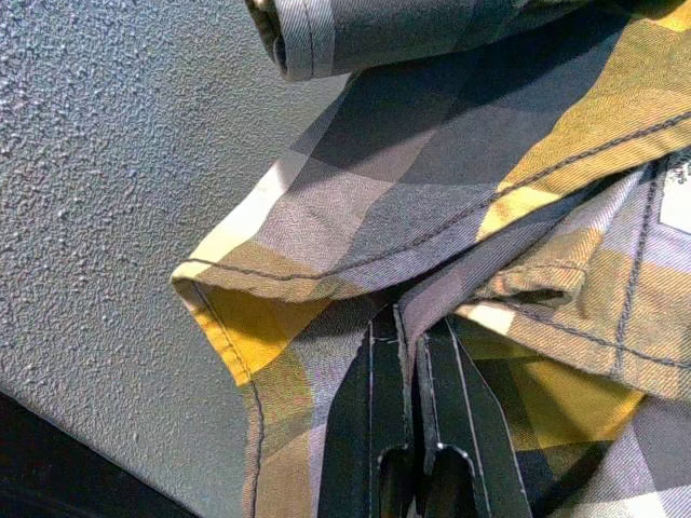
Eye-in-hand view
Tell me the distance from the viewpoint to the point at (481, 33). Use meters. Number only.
0.110
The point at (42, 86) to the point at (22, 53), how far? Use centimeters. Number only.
1.1
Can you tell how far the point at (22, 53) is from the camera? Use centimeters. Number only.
14.4
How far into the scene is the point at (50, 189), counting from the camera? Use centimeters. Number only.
16.1
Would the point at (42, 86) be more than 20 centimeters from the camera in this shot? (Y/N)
N
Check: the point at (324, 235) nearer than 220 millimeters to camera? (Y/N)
Y
